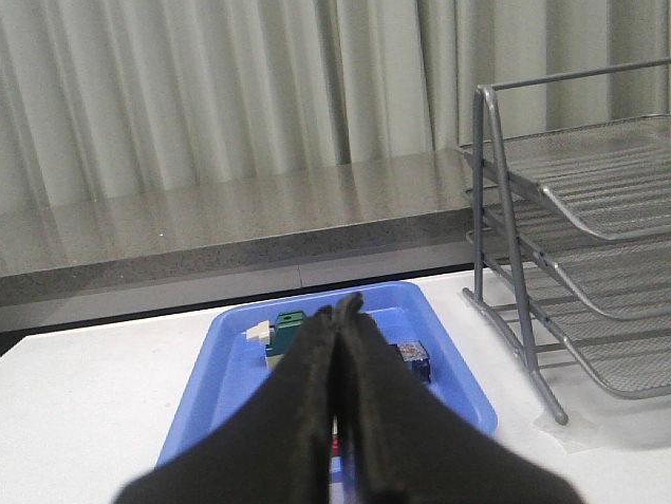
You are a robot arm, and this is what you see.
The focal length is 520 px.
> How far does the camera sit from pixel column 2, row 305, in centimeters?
77.1 centimetres
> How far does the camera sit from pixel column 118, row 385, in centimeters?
59.7 centimetres
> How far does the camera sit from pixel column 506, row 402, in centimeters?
46.3 centimetres
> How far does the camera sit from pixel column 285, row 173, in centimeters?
129.5 centimetres
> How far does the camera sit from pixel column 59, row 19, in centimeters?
117.2 centimetres
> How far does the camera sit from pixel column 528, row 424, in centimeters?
43.2 centimetres
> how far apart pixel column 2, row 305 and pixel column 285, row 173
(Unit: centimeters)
69.4 centimetres
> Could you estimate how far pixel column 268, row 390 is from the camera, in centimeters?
8.5 centimetres
